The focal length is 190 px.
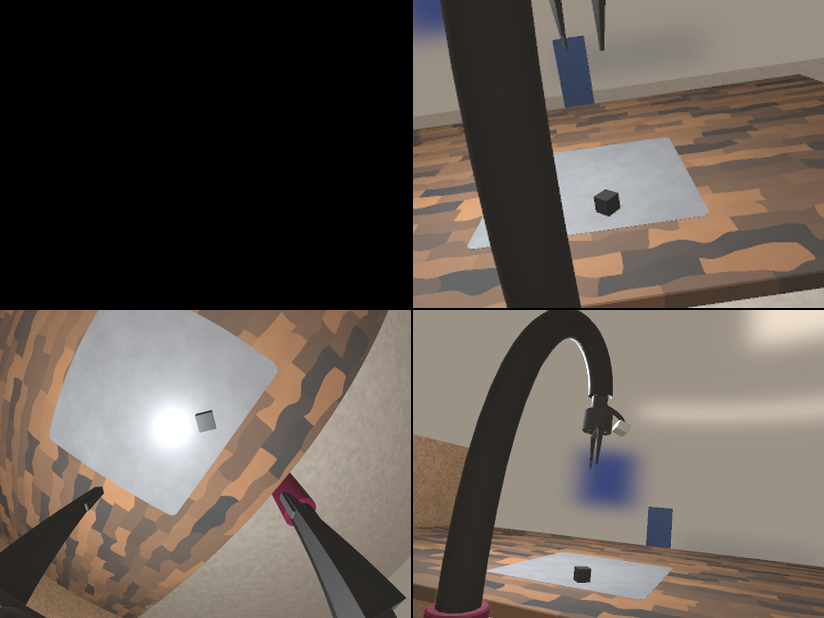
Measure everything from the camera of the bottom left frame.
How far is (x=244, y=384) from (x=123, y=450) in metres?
0.29

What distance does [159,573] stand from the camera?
1.864ft

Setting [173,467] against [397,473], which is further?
[397,473]

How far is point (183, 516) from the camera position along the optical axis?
0.47 metres

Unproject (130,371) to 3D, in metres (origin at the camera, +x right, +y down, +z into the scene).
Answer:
(-0.151, -0.185, 0.337)

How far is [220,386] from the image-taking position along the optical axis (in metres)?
0.35

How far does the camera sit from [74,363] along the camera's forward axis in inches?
12.71

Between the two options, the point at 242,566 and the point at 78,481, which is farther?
the point at 242,566

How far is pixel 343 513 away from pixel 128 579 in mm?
1670

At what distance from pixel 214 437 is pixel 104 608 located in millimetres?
1097

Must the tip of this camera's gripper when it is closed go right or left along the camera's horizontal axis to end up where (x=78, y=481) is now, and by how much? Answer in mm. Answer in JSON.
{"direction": "left", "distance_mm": 330}

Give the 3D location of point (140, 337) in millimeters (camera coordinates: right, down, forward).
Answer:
(-129, -249, 310)

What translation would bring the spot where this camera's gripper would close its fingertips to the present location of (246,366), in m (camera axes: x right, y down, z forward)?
(0.089, -0.205, 0.223)

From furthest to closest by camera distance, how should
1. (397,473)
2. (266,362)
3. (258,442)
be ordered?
(397,473), (258,442), (266,362)

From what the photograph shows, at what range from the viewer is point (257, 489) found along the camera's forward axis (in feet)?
1.43

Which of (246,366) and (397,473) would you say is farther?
(397,473)

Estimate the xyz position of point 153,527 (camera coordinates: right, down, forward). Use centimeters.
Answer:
(-13.8, 16.9, 48.5)

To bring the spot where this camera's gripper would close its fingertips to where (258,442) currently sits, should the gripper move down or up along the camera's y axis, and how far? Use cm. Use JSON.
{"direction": "up", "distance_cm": 6.2}

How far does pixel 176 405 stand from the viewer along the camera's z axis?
0.36m

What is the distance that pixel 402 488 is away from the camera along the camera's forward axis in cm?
126.4

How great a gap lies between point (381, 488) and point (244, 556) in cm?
143.3

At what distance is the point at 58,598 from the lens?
637 mm

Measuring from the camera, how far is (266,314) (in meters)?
0.29

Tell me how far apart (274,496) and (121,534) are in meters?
0.46

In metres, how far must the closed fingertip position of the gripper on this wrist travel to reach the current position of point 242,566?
1.76

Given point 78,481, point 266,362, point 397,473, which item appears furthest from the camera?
point 397,473

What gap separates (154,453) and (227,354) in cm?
25.0
